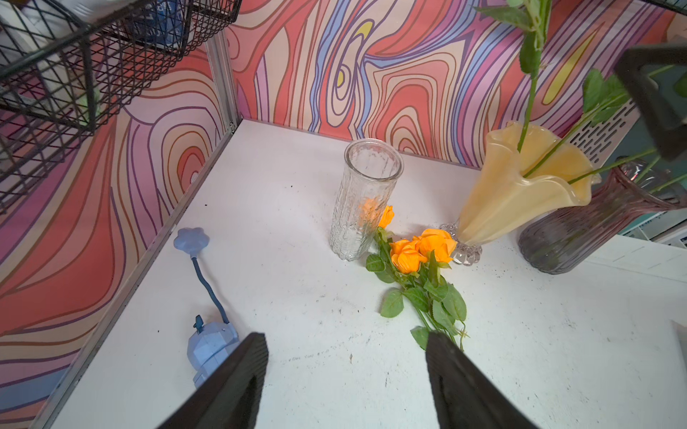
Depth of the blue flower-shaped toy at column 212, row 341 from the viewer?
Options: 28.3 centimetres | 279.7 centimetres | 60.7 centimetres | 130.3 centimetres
28.3 centimetres
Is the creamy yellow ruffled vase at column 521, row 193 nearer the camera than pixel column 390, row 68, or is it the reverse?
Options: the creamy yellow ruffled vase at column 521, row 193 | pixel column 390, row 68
the creamy yellow ruffled vase at column 521, row 193
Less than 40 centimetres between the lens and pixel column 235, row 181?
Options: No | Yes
No
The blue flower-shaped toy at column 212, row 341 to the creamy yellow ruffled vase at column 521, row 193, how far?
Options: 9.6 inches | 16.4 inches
16.4 inches
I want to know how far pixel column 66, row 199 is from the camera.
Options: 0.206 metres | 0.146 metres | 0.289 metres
0.289 metres
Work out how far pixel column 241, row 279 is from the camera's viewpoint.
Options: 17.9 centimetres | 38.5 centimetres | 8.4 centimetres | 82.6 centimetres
38.5 centimetres
